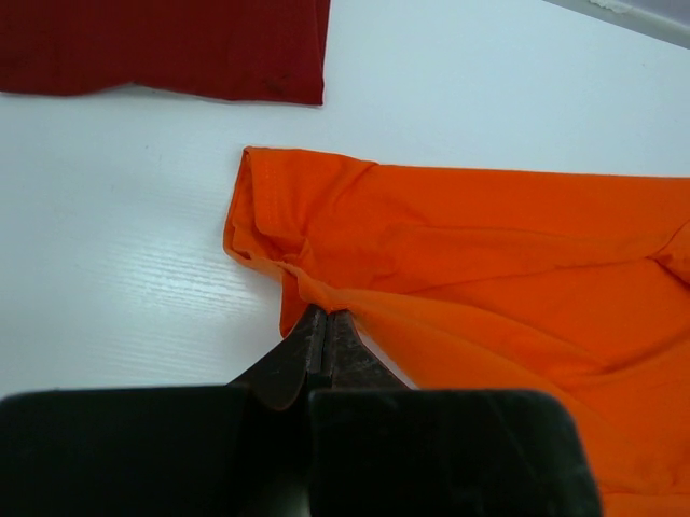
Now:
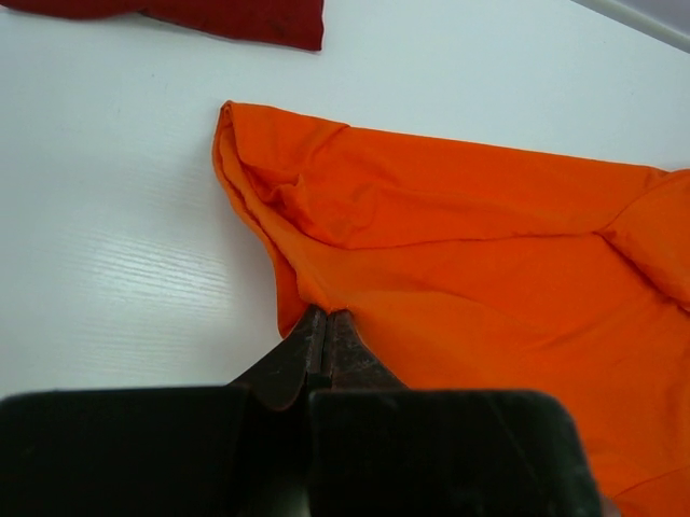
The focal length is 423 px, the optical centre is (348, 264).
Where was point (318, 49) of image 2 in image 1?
[320, 103]
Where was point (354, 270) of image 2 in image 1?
hidden
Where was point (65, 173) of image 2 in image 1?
[60, 256]
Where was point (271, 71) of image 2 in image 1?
[270, 131]
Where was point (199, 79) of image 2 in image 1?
[196, 146]
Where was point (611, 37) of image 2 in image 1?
[649, 59]
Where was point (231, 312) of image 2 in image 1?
hidden
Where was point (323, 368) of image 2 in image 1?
on the gripper
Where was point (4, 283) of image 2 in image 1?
[2, 374]
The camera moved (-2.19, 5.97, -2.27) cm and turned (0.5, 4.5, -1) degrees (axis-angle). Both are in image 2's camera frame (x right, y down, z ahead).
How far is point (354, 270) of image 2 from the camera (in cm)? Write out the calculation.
In image 1: hidden, so can't triangulate
Depth ≈ 33.9 cm
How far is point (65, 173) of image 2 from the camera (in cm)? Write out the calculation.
In image 1: (60, 256)
Lens distortion: small
With the camera's turn undone = (60, 256) rotated by (-0.5, -4.5, 1) degrees = (9, 254)
Shift in y = 254 - 173 = 81 px
Pixels from centre = 254 - 264 = -10 px
Depth = (focal length · move down - pixels from centre · move ahead) / shift = (423 · 5.97 - (-10) · (-2.27)) / 81 = (2525.31 - 22.7) / 81 = 2502.61 / 81 = 30.9 cm
